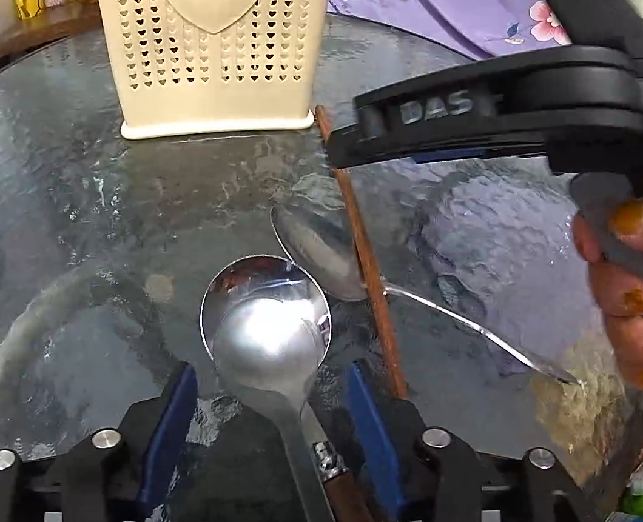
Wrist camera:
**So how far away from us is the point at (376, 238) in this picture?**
The distance between the lens and the point at (376, 238) is 18.9 cm.

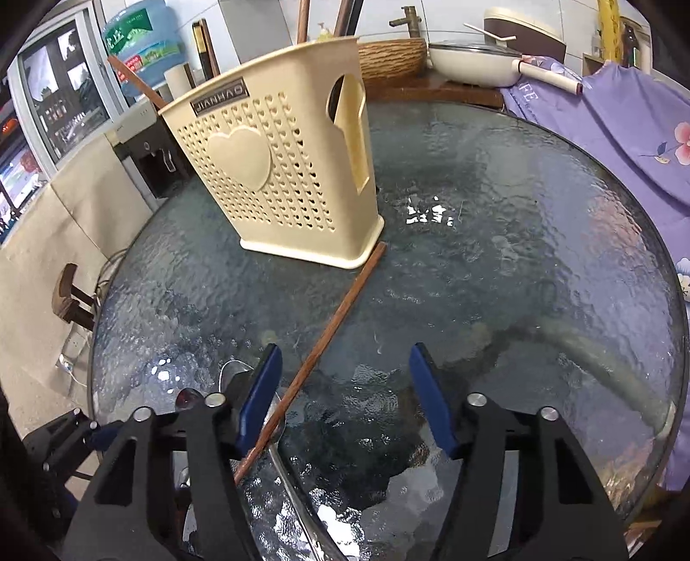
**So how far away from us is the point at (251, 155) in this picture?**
The distance between the lens and the point at (251, 155) is 14.5 cm.

